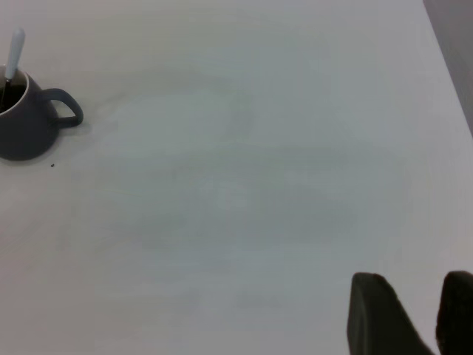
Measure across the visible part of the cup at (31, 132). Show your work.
Actual size ≈ 10.1 cm
Endpoints: (19, 160), (52, 89)
Size in the image = √((52 − 19)² + (160 − 89)²) = 78 px
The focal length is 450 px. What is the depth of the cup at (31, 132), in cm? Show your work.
Distance from the camera = focal length × actual size / size in the image = 450 × 10.1 / 78 = 58.3 cm
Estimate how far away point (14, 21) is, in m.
0.704
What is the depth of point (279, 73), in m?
0.632
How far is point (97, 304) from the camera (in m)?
0.478
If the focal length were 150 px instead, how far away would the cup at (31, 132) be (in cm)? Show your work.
Distance from the camera = focal length × actual size / size in the image = 150 × 10.1 / 78 = 19.4 cm
